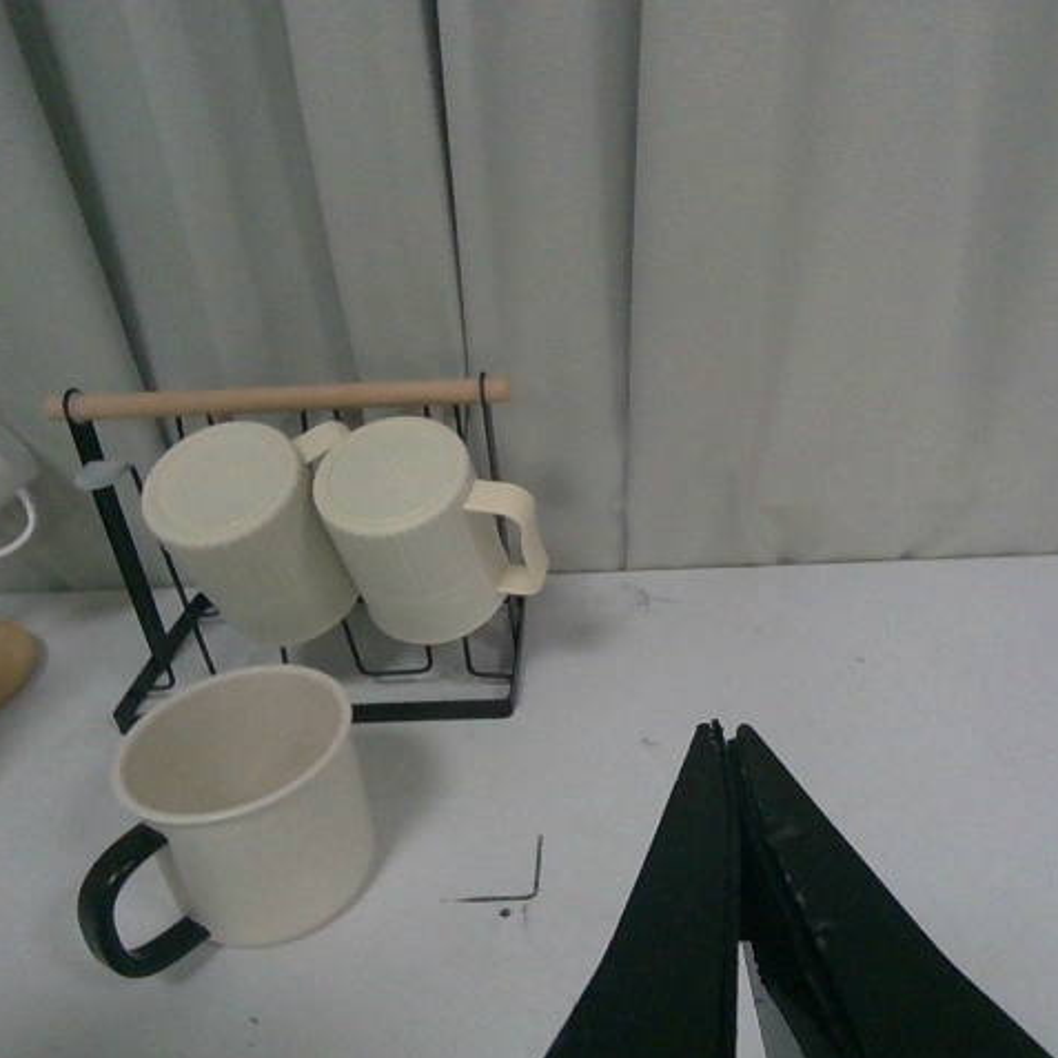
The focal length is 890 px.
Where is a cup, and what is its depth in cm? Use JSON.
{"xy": [240, 775], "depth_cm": 41.7}
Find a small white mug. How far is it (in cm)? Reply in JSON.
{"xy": [407, 509], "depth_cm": 40.4}
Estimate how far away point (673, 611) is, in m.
0.590
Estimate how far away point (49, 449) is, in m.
0.547
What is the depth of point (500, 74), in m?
0.436
